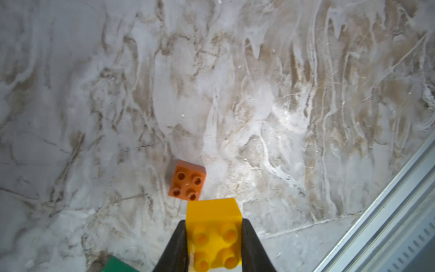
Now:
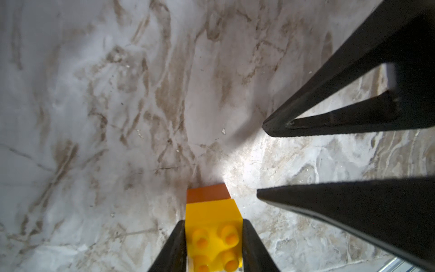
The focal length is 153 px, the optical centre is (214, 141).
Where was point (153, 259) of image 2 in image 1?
[143, 220]
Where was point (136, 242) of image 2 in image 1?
[129, 206]
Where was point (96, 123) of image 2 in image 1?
[96, 118]
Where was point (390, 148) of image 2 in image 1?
[323, 116]
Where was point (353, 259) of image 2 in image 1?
[318, 219]
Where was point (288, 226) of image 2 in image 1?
[249, 188]
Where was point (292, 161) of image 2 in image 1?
[240, 133]
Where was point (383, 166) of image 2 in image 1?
[321, 132]
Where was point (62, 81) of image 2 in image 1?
[74, 93]
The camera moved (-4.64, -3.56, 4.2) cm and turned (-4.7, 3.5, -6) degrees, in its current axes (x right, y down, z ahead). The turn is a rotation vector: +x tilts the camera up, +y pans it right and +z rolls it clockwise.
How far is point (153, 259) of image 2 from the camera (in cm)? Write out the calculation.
In image 1: (143, 220)
Lens distortion: small, but non-square pixels can throw off triangulation
Depth by eye ≈ 13.4 cm
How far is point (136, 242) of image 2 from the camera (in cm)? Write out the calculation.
In image 1: (129, 206)
Lens distortion: small, but non-square pixels can throw off triangulation
Depth by eye ≈ 12.7 cm
